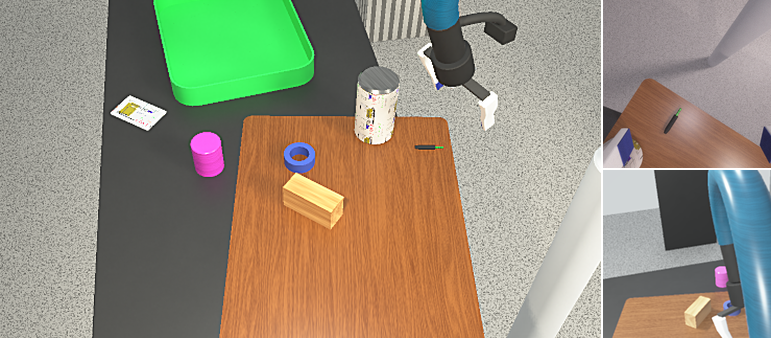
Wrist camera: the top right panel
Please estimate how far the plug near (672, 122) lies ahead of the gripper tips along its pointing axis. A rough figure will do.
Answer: 4 inches
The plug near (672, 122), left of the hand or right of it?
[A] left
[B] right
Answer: [A] left
